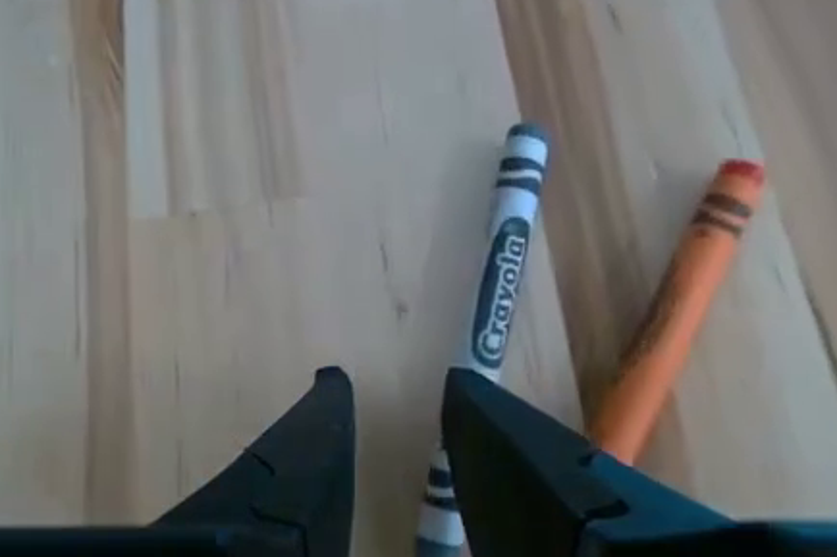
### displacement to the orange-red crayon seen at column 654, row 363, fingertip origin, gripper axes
Right: 4.3 centimetres; up: 0.4 centimetres; forward: 0.4 centimetres.

